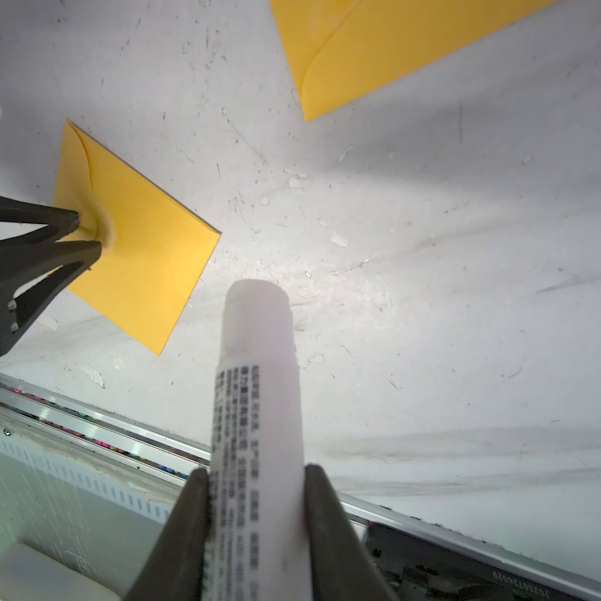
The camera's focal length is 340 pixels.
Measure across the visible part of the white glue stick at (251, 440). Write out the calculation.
True span ≈ 2.3 cm
Endpoints: (212, 440), (302, 440)
Span in the image = 302 − 212 = 90 px
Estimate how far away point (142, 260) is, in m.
0.22
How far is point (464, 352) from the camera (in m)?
0.18
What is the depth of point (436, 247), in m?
0.16
